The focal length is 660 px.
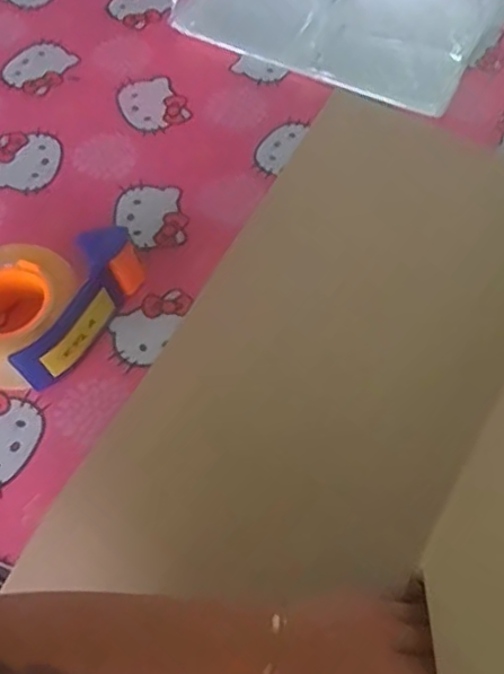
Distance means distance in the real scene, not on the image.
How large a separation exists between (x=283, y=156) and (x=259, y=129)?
45mm

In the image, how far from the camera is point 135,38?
850 mm

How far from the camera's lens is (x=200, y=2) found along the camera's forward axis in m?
0.84

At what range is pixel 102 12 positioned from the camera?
874mm

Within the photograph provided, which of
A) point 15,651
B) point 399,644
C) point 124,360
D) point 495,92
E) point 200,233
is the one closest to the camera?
point 15,651

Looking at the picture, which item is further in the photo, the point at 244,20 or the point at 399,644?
the point at 244,20

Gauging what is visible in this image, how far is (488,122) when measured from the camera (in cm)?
72.7

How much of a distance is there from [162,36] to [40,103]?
0.17 metres

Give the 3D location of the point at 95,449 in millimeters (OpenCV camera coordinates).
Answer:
(-129, 94, 562)

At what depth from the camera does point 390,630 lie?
17.35 inches

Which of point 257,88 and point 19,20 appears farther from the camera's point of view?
point 19,20

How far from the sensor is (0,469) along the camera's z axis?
1.858 ft

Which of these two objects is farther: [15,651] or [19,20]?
[19,20]

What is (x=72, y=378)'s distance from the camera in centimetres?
60.4

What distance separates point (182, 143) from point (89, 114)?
114 millimetres

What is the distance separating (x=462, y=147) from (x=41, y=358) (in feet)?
1.58

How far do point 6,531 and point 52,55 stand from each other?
1.894ft

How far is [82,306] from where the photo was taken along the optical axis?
0.58m

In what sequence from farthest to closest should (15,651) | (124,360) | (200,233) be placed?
(200,233) → (124,360) → (15,651)

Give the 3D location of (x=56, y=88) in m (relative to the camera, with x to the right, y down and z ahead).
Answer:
(-0.225, -0.289, 0.811)

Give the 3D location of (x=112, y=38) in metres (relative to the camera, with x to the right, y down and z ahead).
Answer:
(-0.170, -0.368, 0.853)

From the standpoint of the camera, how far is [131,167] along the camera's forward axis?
73.4 cm

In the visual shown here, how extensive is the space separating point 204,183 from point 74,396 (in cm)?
26.6
